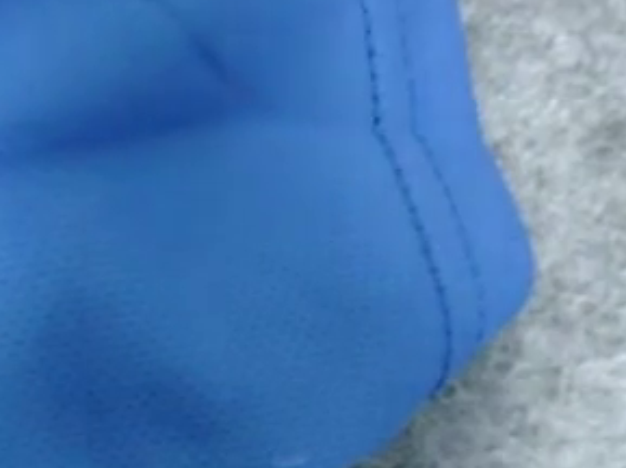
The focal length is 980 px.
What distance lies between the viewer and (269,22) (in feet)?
0.440

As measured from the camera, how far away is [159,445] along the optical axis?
129 millimetres

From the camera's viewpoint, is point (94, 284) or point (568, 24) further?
point (568, 24)

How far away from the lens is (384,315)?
12.8 centimetres

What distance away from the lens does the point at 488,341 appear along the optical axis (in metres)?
0.145

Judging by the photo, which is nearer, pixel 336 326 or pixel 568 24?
pixel 336 326

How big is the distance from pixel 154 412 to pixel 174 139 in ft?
0.119

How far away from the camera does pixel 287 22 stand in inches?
5.27

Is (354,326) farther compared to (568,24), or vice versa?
(568,24)

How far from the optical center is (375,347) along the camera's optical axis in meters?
0.128

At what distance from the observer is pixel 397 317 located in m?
0.128

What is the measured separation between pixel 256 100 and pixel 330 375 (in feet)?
0.125

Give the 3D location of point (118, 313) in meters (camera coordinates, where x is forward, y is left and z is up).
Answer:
(0.128, 0.025, -0.010)

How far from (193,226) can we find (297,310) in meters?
0.018

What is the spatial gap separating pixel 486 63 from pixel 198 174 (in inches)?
1.97

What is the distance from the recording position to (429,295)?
0.128 metres

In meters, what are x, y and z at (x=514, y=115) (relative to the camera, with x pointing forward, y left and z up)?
(0.150, -0.030, 0.018)

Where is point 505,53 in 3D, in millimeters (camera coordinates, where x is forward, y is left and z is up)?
(153, -30, 27)

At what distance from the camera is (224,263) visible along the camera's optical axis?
0.425 ft

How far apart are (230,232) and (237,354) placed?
0.052ft
